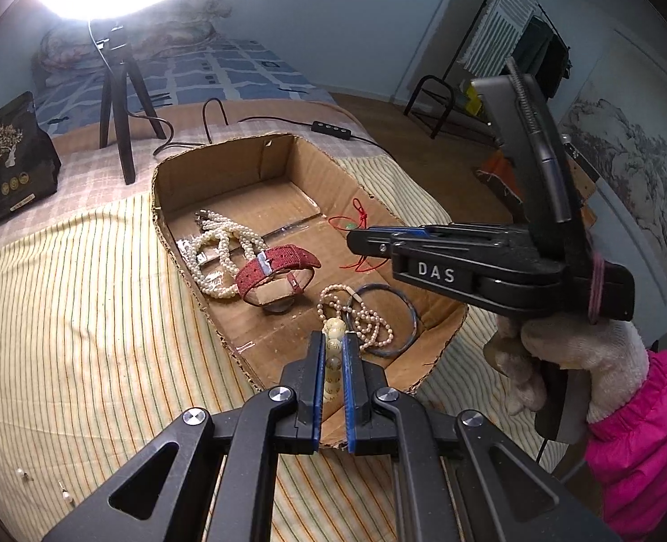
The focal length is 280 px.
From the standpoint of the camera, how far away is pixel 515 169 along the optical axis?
0.089 m

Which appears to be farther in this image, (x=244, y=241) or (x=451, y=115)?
(x=451, y=115)

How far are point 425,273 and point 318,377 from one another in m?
0.066

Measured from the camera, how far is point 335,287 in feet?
0.821

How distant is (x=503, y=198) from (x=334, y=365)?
1.673 m

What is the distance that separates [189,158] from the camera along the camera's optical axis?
0.220m

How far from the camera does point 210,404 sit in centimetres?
16.7

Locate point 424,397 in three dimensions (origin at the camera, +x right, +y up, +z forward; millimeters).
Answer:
(81, -111, 216)

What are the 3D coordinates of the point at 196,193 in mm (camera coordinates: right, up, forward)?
(-141, 80, 252)

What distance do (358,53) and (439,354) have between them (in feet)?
6.419

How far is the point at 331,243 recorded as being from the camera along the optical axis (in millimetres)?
285

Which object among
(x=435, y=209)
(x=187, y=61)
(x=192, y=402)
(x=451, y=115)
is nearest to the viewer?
(x=192, y=402)

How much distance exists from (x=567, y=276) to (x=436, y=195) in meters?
1.155

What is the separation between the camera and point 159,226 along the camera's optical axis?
169 millimetres

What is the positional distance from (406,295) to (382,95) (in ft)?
6.810

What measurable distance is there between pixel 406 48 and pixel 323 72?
0.673 m

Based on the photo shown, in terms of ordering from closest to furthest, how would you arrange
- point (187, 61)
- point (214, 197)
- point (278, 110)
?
point (214, 197) < point (278, 110) < point (187, 61)

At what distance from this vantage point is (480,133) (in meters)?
2.211

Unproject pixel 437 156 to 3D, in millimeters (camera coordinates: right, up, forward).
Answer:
(600, 659, 1420)

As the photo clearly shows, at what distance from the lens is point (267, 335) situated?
8.16 inches

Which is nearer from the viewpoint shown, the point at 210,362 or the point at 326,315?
the point at 210,362

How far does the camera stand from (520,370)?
11.8 cm

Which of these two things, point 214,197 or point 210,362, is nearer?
point 210,362
